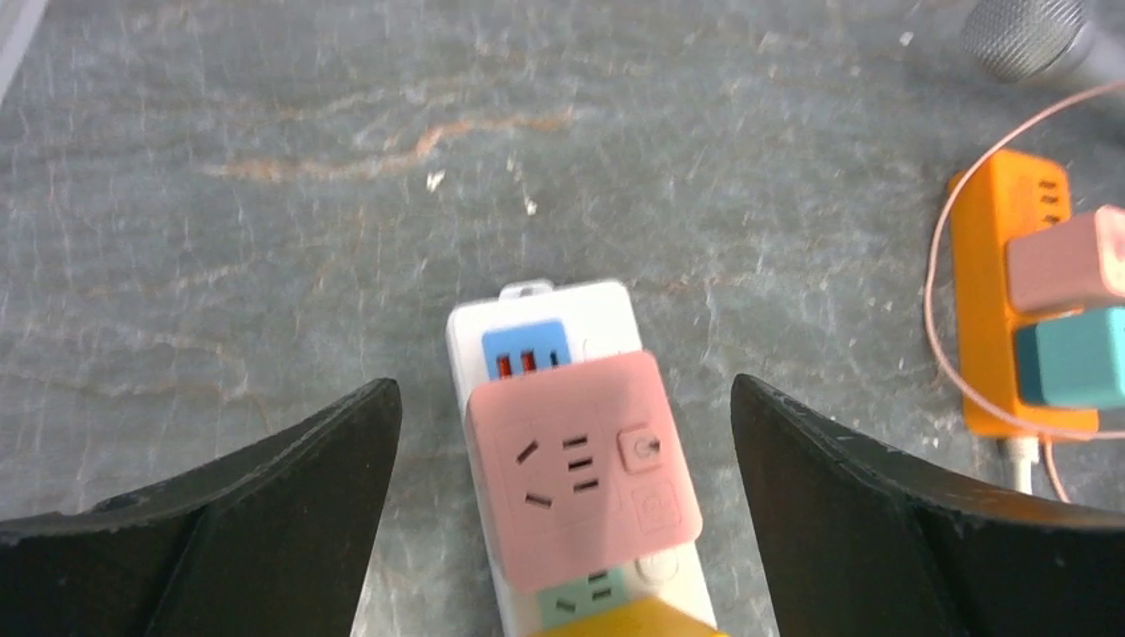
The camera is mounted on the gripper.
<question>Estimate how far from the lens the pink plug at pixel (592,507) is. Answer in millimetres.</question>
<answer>162 mm.</answer>
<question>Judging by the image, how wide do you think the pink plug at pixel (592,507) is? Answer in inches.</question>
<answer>2.3 in.</answer>
